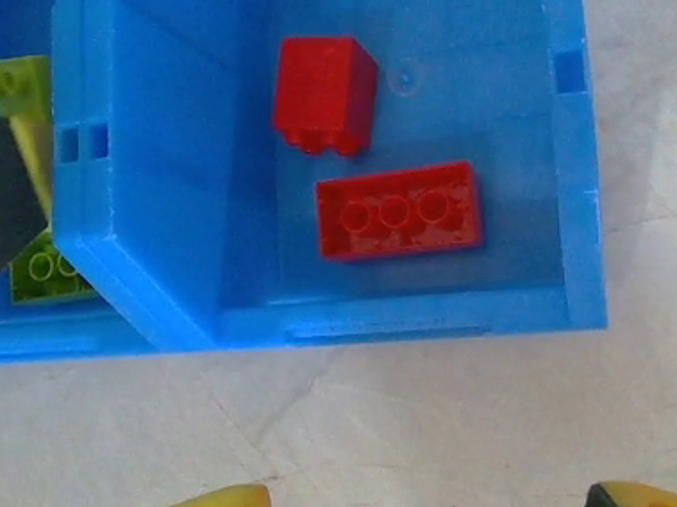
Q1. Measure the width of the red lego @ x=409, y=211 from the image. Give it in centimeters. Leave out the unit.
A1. 3.3

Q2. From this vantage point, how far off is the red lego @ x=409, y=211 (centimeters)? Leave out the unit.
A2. 27.8

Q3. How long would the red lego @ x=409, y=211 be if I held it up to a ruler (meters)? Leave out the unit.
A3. 0.065

